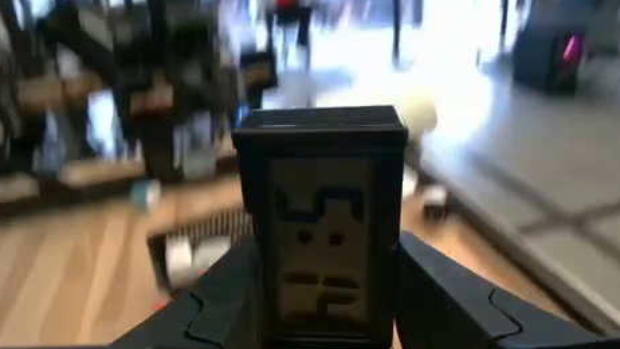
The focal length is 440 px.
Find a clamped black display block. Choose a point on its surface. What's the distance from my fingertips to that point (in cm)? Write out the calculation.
Where the fingertips would meet: pixel (335, 257), depth ≈ 10.9 cm
Clamped black display block: pixel (320, 155), depth ≈ 8.8 cm
Ahead = object depth − fingertip depth = 8.8 − 10.9 = -2.1 cm
Right of the fingertips ≈ -0.5 cm
Down from the fingertips ≈ -2.4 cm
Total distance = √(ahead² + right² + down²) = √((-2.1)² + (-0.5)² + (-2.4)²) = 3.2 cm
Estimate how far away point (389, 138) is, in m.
0.086
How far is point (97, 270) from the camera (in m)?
0.538
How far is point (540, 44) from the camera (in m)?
2.947
